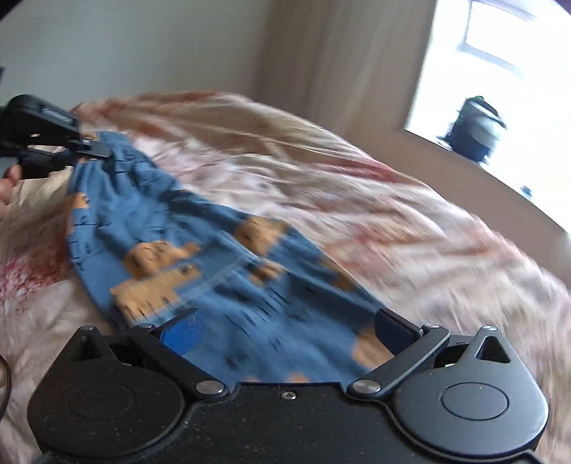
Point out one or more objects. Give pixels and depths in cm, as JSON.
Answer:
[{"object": "pale curtain", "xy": [339, 54], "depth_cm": 145.1}]

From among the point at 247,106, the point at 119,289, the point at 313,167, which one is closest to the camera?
the point at 119,289

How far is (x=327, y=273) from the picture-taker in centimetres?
25.5

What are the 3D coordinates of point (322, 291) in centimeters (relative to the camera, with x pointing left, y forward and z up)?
(-3.0, 23.2, -4.0)

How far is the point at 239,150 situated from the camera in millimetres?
482

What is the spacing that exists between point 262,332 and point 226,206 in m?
0.168

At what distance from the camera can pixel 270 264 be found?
0.243 m

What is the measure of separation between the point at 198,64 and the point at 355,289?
210.1 centimetres

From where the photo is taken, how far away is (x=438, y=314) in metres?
0.242

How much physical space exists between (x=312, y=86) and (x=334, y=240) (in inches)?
72.45

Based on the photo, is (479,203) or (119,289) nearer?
(119,289)

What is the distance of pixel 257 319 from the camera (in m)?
0.196

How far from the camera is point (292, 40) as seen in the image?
5.277ft

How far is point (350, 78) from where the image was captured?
4.746 feet

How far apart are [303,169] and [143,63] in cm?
175.3

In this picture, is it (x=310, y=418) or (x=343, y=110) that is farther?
(x=343, y=110)

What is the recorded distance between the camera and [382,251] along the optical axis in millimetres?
308

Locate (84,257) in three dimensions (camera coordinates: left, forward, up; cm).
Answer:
(19.3, 19.8, -1.0)
